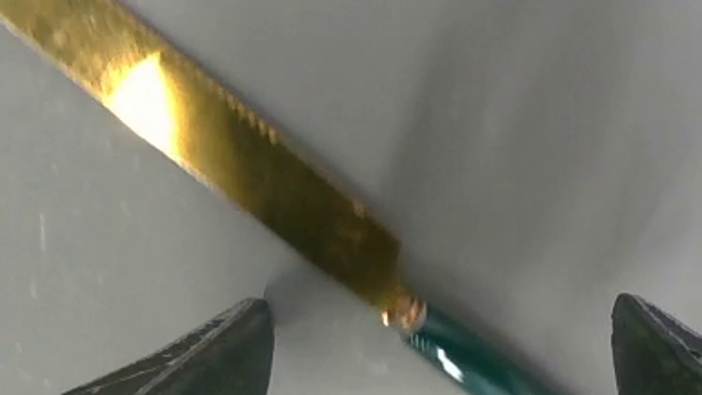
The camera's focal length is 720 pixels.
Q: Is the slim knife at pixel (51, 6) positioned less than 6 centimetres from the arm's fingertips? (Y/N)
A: N
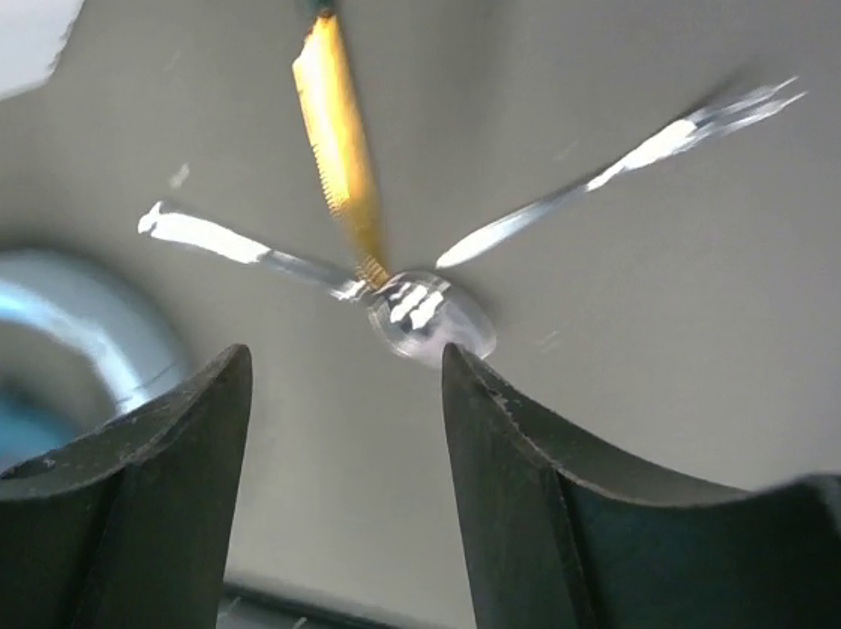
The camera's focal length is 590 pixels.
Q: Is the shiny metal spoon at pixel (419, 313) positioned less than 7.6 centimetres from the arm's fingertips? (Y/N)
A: N
